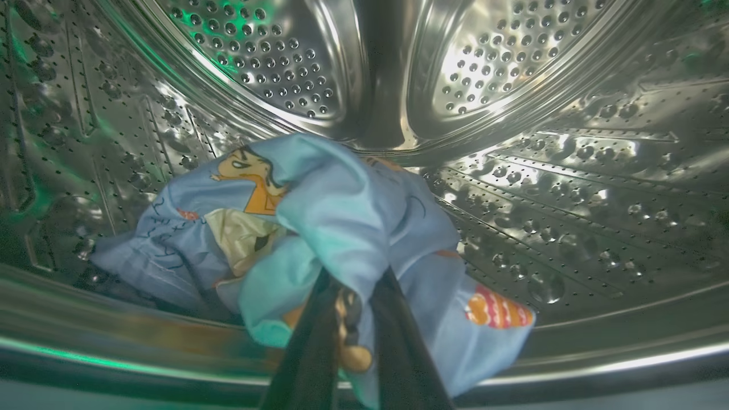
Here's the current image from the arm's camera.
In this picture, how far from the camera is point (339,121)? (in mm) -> The depth is 329 mm.
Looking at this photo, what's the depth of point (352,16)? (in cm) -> Looks like 23.5 cm.
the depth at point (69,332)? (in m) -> Its depth is about 0.093 m.
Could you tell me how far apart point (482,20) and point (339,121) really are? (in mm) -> About 172 mm apart.
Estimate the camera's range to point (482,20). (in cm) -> That's 24.4 cm.
